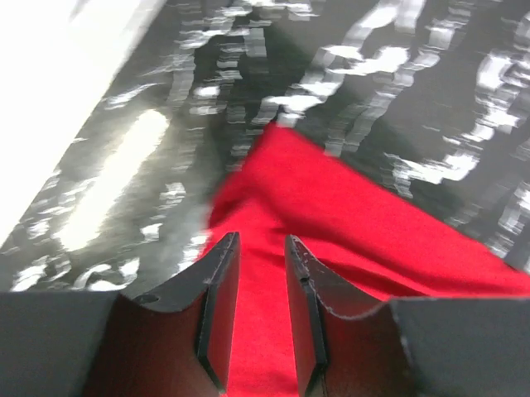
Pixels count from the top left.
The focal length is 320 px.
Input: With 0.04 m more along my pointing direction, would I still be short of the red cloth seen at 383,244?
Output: Yes
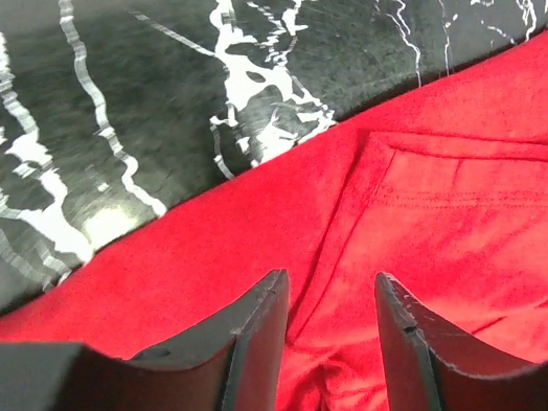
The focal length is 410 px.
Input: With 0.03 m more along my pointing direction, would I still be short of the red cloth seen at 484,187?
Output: Yes
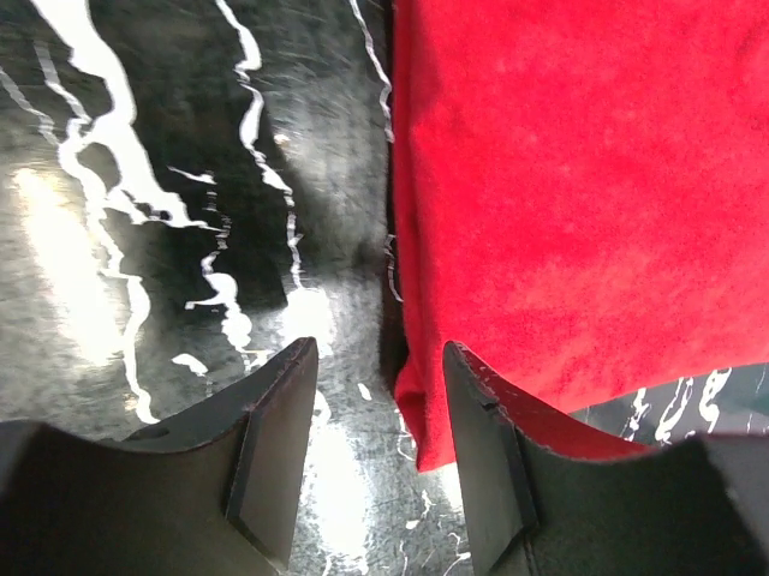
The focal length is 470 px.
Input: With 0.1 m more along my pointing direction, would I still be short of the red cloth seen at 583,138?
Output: No
